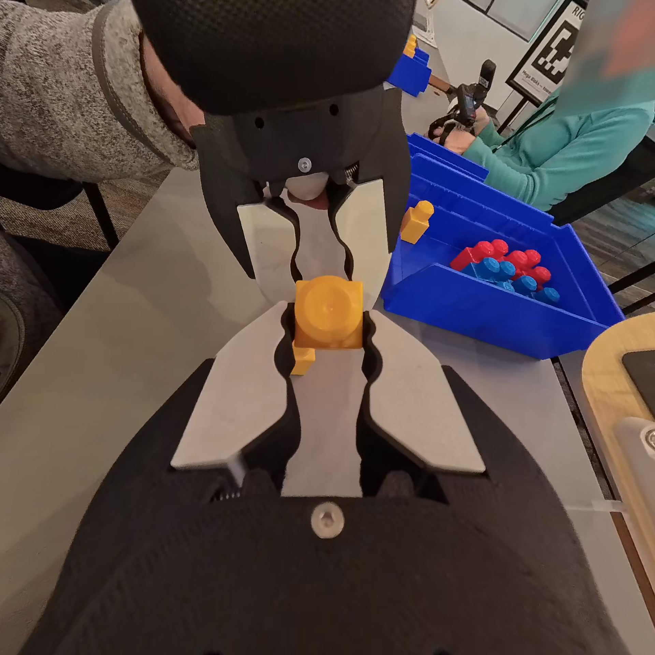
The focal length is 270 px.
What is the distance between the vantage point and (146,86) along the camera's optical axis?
0.546ft

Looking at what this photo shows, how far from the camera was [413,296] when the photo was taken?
0.312 meters

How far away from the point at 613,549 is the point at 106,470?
0.486 metres

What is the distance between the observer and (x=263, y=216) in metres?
0.137

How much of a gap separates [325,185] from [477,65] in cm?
534.3

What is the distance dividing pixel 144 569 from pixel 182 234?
1.057 feet

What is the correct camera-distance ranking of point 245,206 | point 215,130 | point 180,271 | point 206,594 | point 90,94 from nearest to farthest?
point 206,594 < point 215,130 < point 245,206 < point 90,94 < point 180,271

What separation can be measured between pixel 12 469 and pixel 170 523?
213 millimetres

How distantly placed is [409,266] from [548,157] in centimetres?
90.5

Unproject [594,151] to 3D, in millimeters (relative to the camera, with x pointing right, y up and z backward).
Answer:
(759, 500, -780)

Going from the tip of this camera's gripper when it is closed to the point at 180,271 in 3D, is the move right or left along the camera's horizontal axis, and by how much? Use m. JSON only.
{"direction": "left", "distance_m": 0.150}

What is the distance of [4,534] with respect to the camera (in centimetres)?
16.0

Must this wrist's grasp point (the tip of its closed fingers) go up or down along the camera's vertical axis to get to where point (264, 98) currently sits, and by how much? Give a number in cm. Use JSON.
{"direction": "up", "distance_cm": 3.6}

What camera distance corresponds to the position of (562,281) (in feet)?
1.357

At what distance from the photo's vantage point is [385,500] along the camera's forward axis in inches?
2.10

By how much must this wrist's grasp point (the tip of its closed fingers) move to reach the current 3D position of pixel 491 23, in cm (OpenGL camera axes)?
(202.0, 375.3, -324.9)

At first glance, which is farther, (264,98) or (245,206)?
(245,206)

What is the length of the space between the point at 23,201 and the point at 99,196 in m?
0.463

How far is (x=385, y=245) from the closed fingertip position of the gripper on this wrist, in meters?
0.050

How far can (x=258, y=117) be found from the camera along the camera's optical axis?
111 millimetres

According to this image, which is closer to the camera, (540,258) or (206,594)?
(206,594)

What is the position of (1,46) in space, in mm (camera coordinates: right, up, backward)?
(-232, 200, -195)

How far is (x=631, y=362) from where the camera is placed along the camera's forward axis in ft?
0.499

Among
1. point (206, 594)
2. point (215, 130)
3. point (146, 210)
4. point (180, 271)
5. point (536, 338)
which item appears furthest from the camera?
point (536, 338)

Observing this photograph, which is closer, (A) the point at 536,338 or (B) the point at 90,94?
(B) the point at 90,94

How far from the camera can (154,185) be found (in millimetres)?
1350

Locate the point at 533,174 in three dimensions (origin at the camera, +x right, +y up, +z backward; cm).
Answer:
(65.5, 48.8, -87.5)
